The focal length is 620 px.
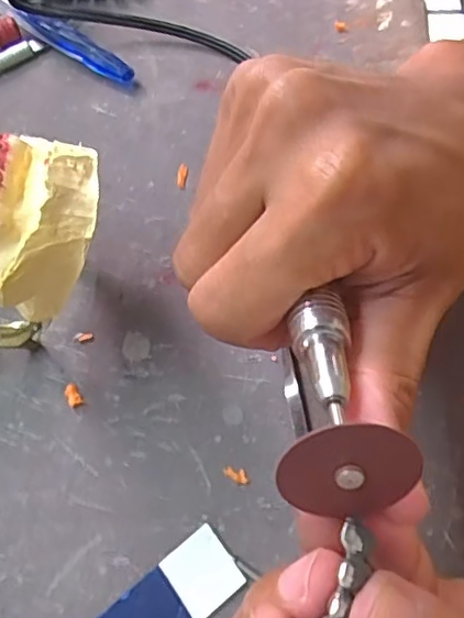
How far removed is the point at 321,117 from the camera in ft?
0.455

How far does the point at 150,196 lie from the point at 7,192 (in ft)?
0.299

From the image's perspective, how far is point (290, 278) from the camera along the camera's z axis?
0.141m

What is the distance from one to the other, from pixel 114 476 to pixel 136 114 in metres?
0.154

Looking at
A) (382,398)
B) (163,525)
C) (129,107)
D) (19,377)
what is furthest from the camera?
(129,107)

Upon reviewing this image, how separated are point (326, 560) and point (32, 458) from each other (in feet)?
0.413

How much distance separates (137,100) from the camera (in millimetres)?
274

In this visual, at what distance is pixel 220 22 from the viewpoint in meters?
0.291

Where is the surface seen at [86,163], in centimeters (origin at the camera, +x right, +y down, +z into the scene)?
(-4.3, -4.4, 18.1)

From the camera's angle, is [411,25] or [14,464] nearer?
[14,464]

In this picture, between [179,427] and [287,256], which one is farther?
[179,427]

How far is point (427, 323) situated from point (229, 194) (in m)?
0.059

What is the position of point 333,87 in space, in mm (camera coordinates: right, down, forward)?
(24, -53, 143)

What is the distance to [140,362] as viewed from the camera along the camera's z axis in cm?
22.9

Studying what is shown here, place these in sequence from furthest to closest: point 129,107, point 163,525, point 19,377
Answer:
point 129,107 → point 19,377 → point 163,525

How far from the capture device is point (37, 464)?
0.218 m

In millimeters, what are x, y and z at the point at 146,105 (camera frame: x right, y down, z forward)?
(-39, -93, 273)

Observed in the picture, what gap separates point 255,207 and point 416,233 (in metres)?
0.039

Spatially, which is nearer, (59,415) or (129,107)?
(59,415)

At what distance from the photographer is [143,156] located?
26.2cm

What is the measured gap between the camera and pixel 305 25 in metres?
0.288

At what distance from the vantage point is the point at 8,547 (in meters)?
0.210

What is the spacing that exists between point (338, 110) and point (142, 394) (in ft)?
0.417
